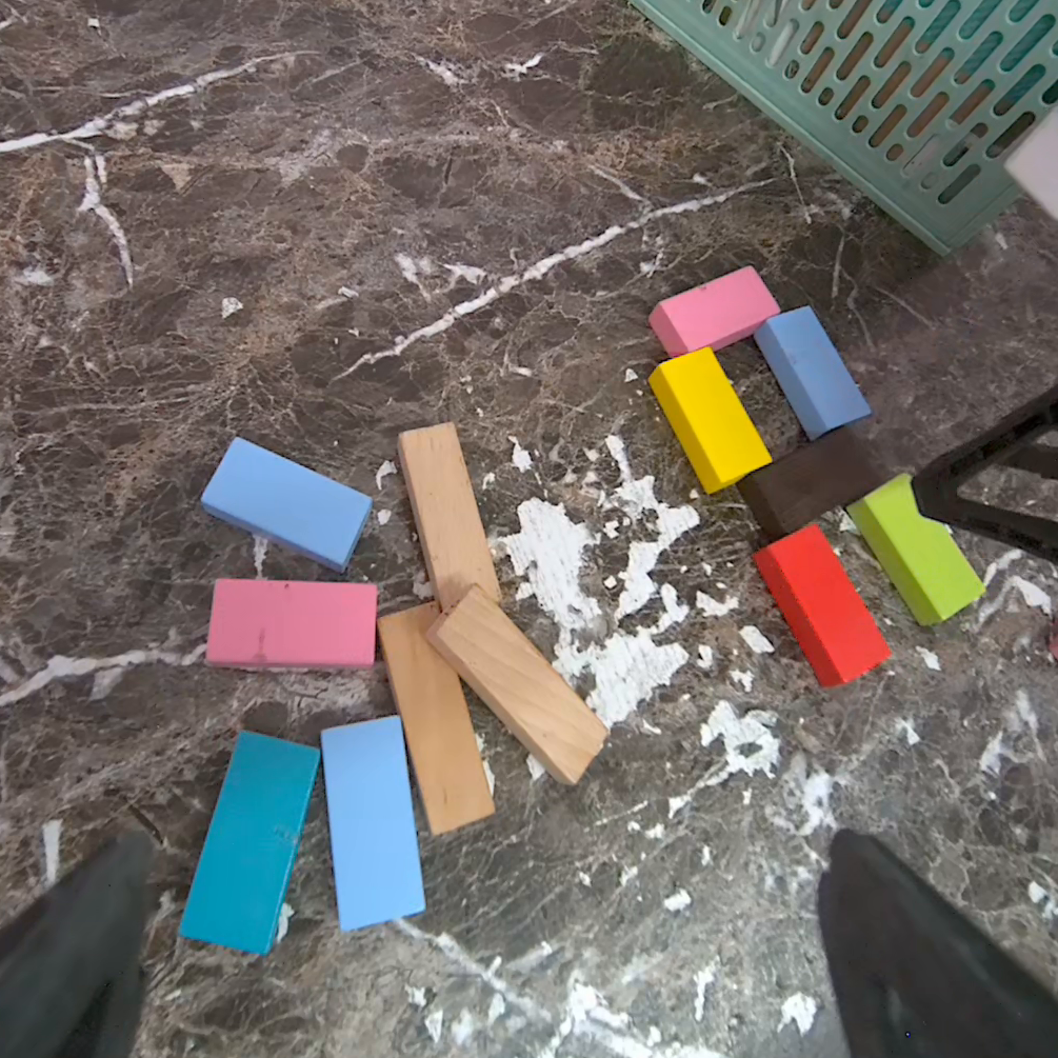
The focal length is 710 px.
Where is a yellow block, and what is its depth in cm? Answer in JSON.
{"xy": [690, 383], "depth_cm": 33.1}
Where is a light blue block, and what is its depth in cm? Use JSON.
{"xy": [261, 493], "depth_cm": 28.0}
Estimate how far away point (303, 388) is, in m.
0.31
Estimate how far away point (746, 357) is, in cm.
36.2
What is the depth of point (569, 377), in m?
0.34
